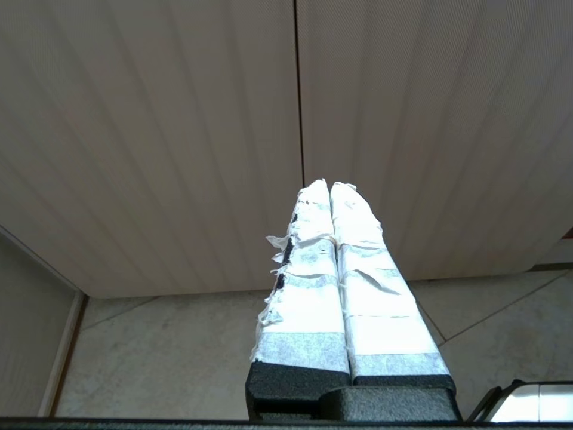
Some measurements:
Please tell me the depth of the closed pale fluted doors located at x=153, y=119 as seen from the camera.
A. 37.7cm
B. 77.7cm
A
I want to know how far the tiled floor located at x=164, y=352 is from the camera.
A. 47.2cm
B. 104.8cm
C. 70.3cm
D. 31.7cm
C
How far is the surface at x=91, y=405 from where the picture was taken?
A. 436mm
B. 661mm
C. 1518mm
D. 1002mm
B
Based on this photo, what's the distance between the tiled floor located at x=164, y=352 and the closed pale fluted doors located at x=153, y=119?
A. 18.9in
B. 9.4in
A
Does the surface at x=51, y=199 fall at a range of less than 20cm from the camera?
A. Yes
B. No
B
